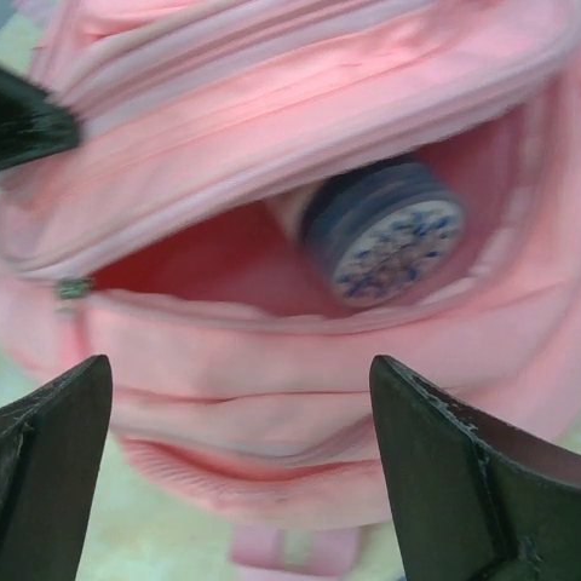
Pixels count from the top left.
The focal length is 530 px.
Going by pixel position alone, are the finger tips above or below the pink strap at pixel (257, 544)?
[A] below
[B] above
B
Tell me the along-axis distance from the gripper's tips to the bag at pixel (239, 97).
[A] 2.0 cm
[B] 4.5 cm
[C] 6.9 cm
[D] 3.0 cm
C
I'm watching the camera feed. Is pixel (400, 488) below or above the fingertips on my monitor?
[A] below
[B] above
A
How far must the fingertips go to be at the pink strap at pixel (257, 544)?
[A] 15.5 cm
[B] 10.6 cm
A
